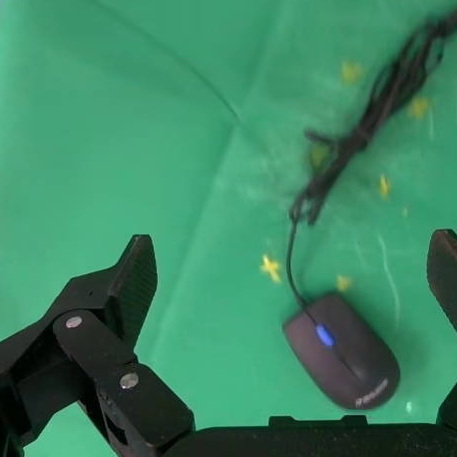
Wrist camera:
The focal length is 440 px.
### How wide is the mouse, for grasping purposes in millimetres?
58 mm or so.

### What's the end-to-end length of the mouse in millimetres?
It comes to about 95 mm.

